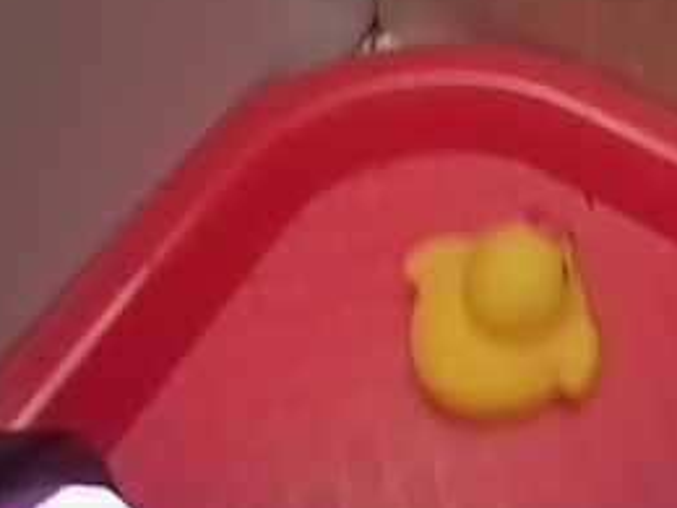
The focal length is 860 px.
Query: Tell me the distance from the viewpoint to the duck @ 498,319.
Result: Approximately 14.2 cm
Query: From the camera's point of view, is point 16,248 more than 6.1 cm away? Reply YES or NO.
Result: YES
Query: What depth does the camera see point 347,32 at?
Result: Approximately 18.9 cm
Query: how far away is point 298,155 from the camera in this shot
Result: Approximately 17.2 cm
